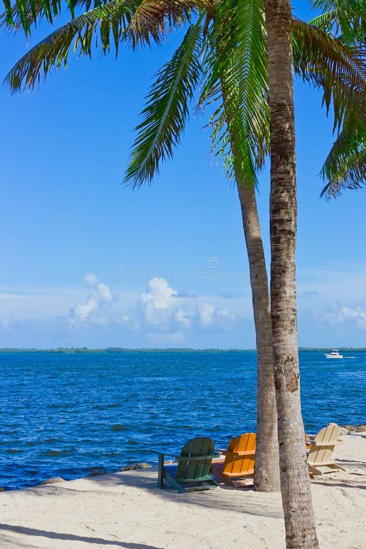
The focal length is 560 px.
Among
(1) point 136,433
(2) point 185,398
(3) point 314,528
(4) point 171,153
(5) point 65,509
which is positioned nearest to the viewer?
(3) point 314,528

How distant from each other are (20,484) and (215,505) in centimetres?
824

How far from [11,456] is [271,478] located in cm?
1291

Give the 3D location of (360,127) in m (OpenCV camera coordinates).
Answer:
(2.57, -2.13, 8.12)

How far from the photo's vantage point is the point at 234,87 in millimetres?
7213

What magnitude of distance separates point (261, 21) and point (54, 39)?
318 cm

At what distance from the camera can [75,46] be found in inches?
342

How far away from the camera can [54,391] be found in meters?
51.0

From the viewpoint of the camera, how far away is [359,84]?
25.3 feet

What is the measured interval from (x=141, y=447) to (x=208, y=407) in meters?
15.2

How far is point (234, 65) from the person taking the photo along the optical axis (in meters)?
7.04

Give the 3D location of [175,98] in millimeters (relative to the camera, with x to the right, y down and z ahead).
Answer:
(-132, -2926, 9343)

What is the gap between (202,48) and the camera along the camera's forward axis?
30.2ft

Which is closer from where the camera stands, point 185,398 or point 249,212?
point 249,212

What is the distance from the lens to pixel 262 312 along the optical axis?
8.97 metres

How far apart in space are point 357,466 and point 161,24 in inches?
345

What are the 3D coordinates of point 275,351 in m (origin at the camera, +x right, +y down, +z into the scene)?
(0.88, 0.73, 5.35)

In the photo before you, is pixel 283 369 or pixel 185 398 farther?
pixel 185 398

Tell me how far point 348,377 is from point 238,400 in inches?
1381

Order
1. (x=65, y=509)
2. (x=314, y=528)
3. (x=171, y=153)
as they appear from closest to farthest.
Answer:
(x=314, y=528) → (x=65, y=509) → (x=171, y=153)

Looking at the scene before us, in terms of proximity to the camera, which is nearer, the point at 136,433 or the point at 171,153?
the point at 171,153

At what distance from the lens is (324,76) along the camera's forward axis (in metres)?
8.16

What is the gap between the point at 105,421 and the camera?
2811 centimetres
